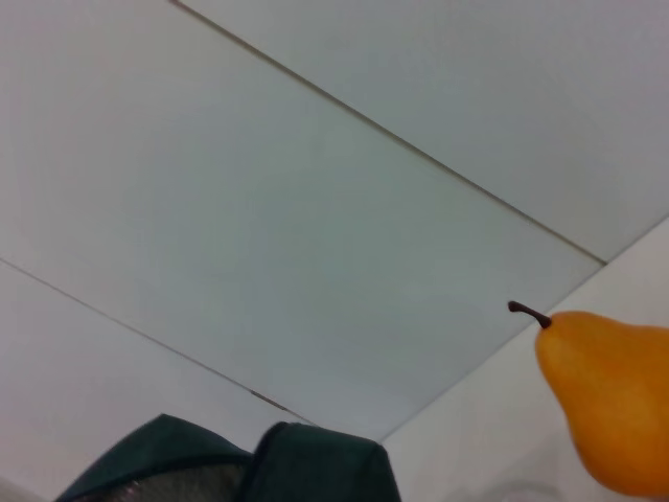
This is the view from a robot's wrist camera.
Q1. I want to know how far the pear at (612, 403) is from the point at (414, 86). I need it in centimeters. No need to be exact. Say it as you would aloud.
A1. twenty-three centimetres

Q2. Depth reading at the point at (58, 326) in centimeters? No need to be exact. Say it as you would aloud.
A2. seventy-one centimetres

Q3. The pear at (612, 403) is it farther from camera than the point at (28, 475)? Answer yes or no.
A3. no

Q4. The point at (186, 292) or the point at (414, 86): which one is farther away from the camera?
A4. the point at (186, 292)

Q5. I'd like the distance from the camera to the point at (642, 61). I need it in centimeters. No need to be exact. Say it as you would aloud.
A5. thirty-six centimetres

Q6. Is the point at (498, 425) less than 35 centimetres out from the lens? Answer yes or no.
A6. no

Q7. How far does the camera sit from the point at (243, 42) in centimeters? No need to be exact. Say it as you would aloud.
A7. forty-two centimetres

